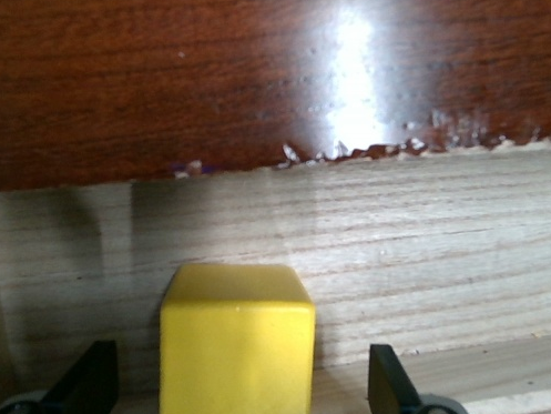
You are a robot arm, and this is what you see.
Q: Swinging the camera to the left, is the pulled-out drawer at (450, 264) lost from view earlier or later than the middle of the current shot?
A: Earlier.
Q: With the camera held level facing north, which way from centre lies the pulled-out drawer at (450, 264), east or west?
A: East.
